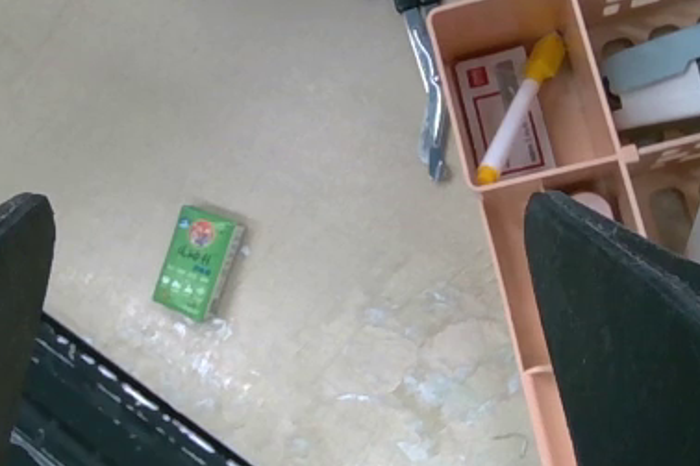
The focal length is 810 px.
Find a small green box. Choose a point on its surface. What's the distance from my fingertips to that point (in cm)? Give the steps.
Where the fingertips would meet: at (288, 206), depth ≈ 15.0 cm
Small green box: at (208, 235), depth ≈ 44.9 cm
Forward = object depth - fingertip depth = 44.9 - 15.0 = 29.9 cm
Right of the fingertips ≈ -4.8 cm
Down from the fingertips ≈ 4.7 cm
Distance = √(forward² + right² + down²) = √(29.9² + (-4.8)² + 4.7²) = 30.6 cm
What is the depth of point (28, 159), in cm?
51.4
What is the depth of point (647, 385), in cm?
10.0
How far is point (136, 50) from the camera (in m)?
0.51
